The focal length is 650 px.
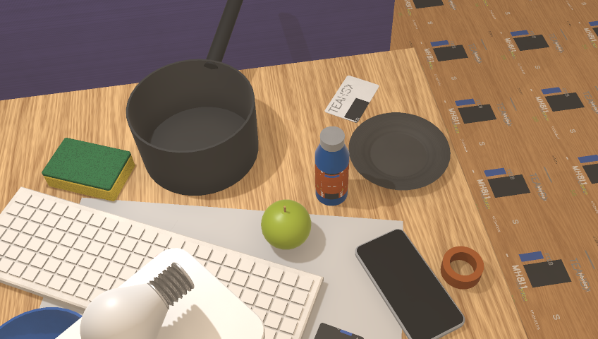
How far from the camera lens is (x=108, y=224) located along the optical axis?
832 mm

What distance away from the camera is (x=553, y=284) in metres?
1.635

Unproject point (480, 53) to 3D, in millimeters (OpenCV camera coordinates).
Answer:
(609, -389, 2167)

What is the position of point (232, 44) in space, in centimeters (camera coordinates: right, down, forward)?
(-12.4, -23.1, 119.8)

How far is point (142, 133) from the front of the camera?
913mm

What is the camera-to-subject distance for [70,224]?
0.835 m

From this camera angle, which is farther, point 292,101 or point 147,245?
point 292,101

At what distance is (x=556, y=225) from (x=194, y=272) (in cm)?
144.9

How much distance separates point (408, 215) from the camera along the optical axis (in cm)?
84.6

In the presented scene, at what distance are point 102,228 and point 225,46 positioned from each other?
306 mm

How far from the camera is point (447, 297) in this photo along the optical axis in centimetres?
76.3

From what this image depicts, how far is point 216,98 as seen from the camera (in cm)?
95.7

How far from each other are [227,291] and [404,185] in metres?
0.409

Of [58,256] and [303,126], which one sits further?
[303,126]

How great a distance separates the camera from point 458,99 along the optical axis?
6.687ft

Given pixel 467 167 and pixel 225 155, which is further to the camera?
pixel 467 167

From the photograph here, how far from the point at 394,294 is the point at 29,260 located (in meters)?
0.452
